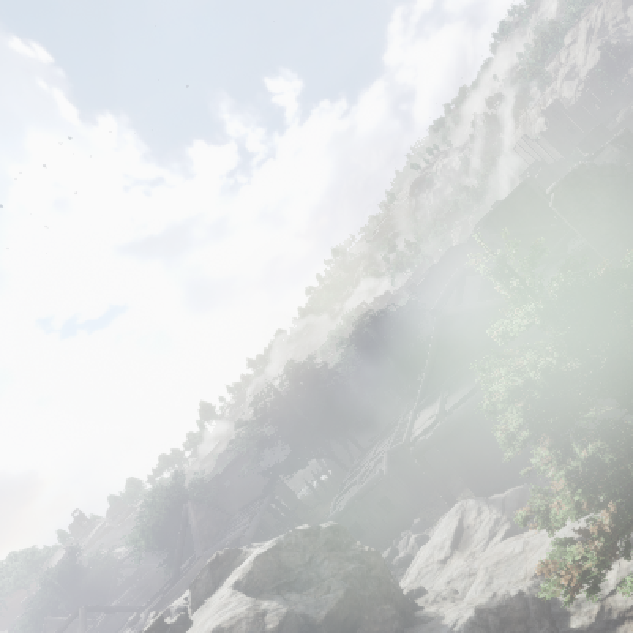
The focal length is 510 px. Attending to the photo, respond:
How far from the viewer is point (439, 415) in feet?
66.5

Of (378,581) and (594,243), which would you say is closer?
(378,581)

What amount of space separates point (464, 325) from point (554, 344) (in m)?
15.5

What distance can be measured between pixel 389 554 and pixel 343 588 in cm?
1191

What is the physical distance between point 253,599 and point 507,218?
120 feet

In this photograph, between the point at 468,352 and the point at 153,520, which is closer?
the point at 468,352

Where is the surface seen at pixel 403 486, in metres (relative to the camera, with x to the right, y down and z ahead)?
(5.01, 9.38, 28.25)

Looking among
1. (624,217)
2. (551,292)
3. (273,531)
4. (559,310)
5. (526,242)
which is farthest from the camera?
(273,531)

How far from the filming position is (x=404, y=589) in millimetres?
16777

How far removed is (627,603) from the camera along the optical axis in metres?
9.52

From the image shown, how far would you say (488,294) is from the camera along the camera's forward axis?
33.8m

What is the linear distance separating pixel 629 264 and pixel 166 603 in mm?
34397

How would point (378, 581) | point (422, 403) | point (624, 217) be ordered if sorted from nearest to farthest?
1. point (378, 581)
2. point (624, 217)
3. point (422, 403)

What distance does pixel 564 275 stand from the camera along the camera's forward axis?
621cm

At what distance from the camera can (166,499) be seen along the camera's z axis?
50812 mm

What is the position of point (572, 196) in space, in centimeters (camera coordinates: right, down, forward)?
(1094, -514, 1993)

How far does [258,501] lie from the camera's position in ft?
136

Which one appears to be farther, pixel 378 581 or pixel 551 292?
pixel 378 581

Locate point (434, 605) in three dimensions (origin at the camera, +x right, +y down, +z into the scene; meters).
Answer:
(3.38, 7.96, 14.17)

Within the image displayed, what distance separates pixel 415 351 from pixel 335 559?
31684mm

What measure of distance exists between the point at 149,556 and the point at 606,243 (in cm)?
6673

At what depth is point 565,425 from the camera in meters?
5.68

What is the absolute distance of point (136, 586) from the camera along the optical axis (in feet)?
187
